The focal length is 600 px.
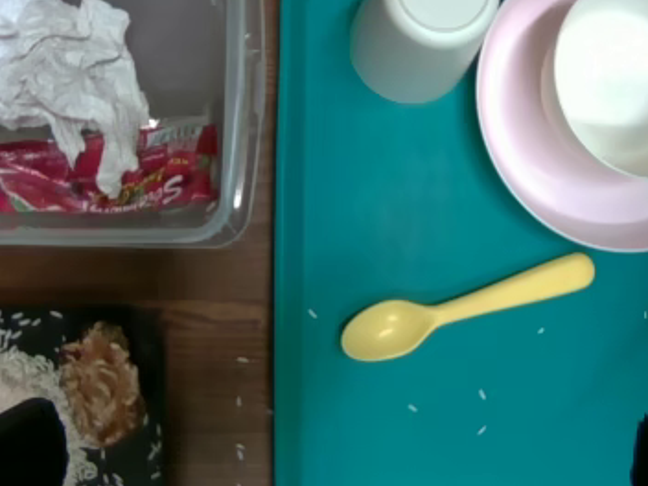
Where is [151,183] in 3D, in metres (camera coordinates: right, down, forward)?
(-0.086, -0.030, 0.306)

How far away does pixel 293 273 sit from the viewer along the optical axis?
357 mm

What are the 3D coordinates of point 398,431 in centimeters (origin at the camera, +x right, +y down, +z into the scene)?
(4.6, 11.4, 36.4)

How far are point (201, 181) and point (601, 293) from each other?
0.827 feet

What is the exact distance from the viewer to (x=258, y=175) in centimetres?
35.9

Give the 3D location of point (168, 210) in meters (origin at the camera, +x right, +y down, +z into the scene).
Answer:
(-0.076, -0.016, 0.299)

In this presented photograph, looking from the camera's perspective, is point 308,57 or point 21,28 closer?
point 21,28

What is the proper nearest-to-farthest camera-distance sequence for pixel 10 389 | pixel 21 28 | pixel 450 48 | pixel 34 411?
pixel 34 411
pixel 450 48
pixel 21 28
pixel 10 389

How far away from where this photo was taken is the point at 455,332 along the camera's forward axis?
0.36 metres

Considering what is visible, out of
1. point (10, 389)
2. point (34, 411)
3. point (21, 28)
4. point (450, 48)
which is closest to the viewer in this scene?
point (34, 411)

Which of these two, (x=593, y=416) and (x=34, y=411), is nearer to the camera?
(x=34, y=411)

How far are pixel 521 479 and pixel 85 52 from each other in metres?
0.35

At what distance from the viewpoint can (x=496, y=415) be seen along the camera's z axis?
366 millimetres

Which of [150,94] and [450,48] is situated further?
[150,94]

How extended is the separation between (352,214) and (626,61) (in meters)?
0.20

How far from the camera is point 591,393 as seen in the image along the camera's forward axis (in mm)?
369

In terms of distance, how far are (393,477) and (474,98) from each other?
23.6 centimetres

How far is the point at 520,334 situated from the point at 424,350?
0.200 ft

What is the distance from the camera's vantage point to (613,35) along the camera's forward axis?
362 mm

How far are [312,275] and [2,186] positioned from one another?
0.17 metres

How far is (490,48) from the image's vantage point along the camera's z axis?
346 millimetres

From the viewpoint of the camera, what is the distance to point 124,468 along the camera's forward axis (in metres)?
0.35

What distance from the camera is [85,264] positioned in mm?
357
